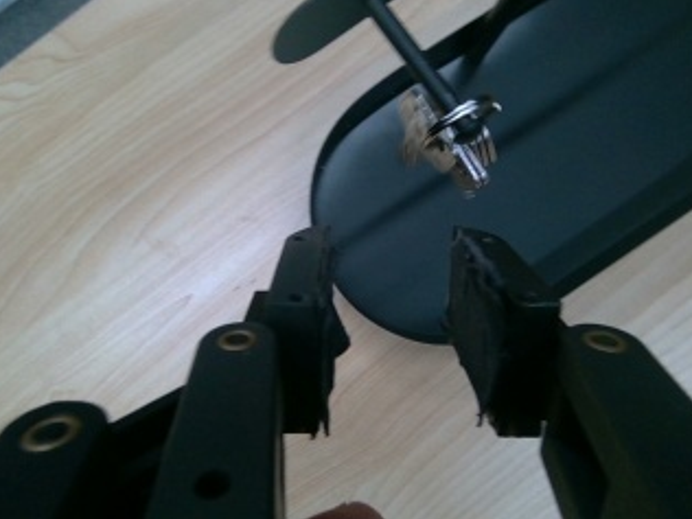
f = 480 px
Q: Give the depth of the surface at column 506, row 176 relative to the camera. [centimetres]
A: 28.8
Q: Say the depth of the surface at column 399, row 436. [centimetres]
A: 28.2
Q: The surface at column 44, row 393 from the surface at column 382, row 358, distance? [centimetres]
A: 20.6
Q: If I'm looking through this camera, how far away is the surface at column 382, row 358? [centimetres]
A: 28.5
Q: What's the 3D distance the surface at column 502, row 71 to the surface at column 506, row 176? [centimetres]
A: 6.5
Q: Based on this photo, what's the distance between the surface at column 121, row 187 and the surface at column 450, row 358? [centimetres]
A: 22.6
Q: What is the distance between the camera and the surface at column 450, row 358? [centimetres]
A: 28.4
